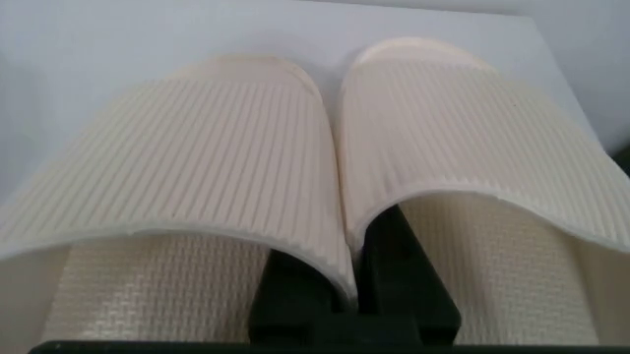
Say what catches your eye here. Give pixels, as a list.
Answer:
- white slippers [218,147]

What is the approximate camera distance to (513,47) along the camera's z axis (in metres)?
0.21

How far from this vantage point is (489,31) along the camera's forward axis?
21.9 cm
